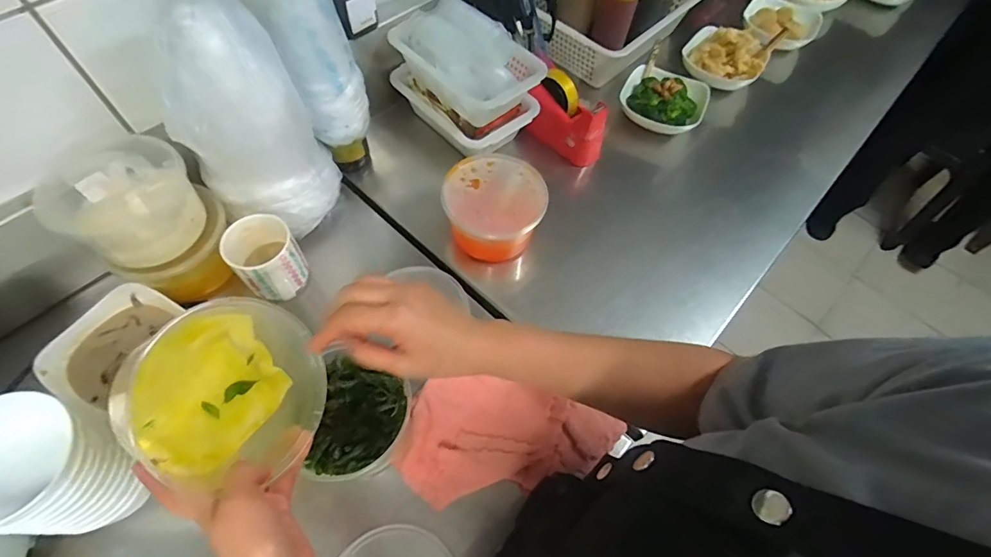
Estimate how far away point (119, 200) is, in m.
0.512
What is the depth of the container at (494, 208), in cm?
68.2
